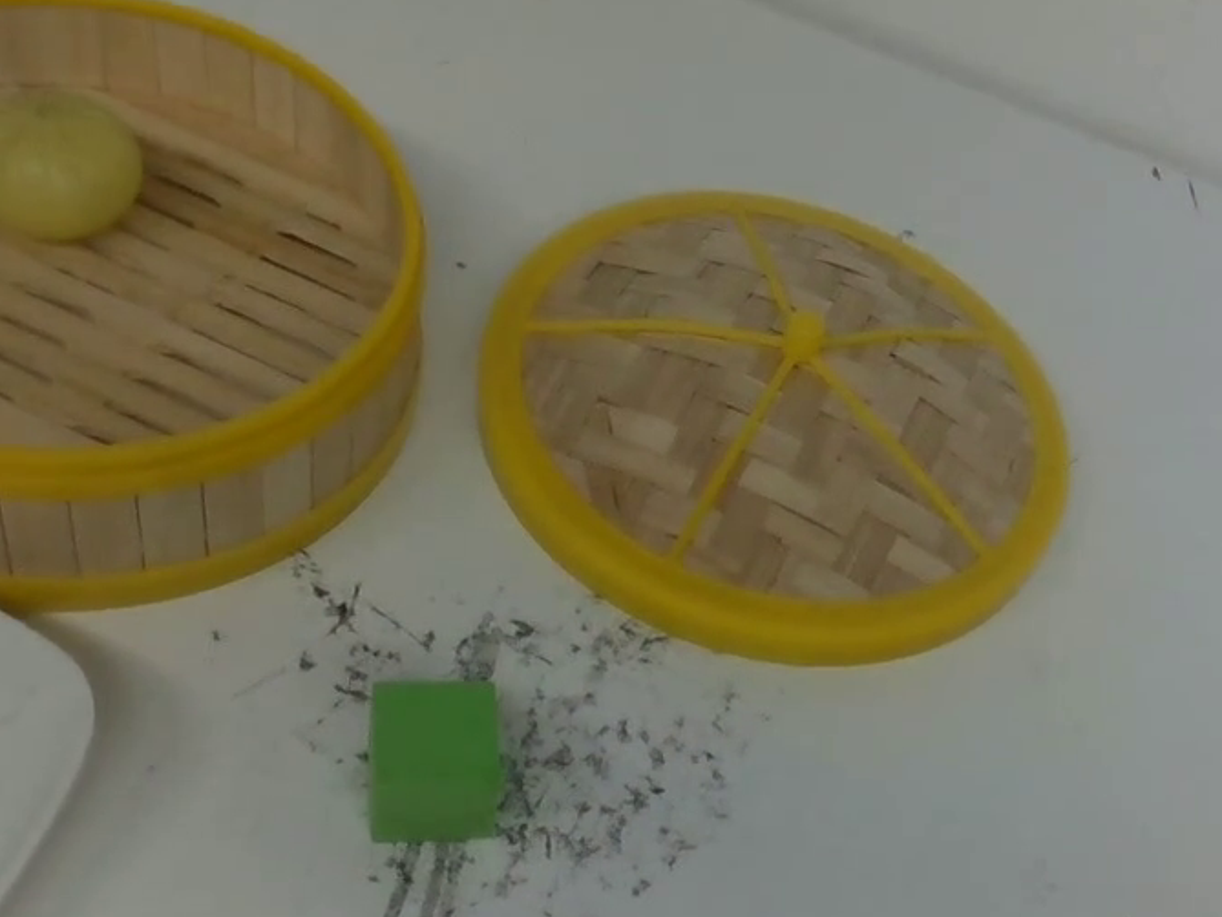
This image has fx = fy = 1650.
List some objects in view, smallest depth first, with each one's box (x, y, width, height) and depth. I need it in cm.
1. green cube: [369, 681, 135, 161]; 46.3 cm
2. yellow object: [479, 194, 590, 471]; 54.1 cm
3. round bamboo steamer basket: [480, 194, 589, 471]; 57.4 cm

